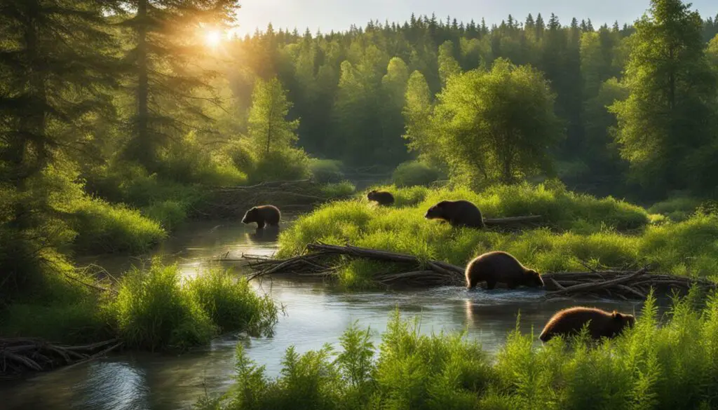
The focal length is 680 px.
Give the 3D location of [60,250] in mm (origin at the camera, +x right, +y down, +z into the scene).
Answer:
(-6230, 952, 14172)

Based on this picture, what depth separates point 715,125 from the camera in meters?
46.2

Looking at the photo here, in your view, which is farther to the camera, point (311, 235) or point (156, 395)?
point (311, 235)

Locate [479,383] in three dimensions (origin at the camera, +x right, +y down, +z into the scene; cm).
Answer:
(149, 221, 838)

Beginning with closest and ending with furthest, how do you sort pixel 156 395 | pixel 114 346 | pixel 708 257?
1. pixel 156 395
2. pixel 114 346
3. pixel 708 257

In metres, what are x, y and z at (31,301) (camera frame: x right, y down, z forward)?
(-5.79, 1.71, 12.02)

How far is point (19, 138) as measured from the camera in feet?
45.9

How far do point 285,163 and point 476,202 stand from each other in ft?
81.7

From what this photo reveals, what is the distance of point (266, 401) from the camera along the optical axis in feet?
24.0

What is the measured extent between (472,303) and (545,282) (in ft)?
6.52

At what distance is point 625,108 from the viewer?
155ft

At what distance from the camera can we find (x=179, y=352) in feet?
35.2

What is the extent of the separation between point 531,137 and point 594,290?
2036 centimetres

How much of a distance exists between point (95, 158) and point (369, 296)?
959cm

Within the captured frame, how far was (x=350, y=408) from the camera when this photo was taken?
291 inches

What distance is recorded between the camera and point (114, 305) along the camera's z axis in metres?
11.5

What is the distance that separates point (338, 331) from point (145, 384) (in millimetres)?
3597

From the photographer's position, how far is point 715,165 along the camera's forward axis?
43.6 meters

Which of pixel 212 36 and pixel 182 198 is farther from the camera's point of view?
pixel 212 36

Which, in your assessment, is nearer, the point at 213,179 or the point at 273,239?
the point at 273,239

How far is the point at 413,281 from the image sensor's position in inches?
626

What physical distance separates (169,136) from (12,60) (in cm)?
2114

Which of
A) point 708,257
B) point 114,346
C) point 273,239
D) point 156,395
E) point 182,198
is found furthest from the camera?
point 182,198
